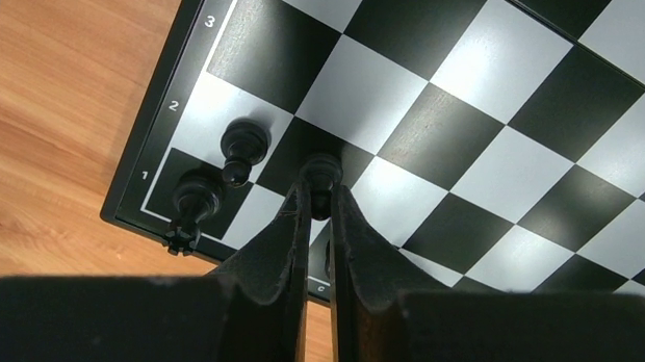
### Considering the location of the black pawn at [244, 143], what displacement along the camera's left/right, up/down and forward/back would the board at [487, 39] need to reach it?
7.5 centimetres left, then 3.1 centimetres down, then 1.3 centimetres forward

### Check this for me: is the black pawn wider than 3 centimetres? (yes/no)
No

